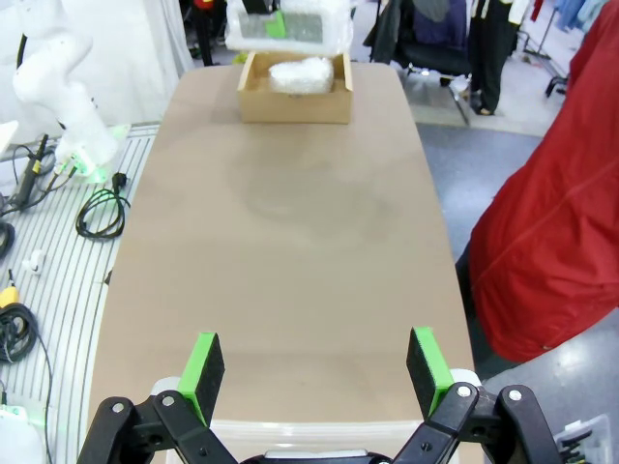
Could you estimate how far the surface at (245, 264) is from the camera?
57.1 centimetres
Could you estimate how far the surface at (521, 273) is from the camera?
51.9 centimetres
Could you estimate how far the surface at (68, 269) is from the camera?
70.9 centimetres
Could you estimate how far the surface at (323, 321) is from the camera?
52.0 centimetres
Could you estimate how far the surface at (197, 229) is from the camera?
60.7 centimetres
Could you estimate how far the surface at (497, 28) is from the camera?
170.4 centimetres
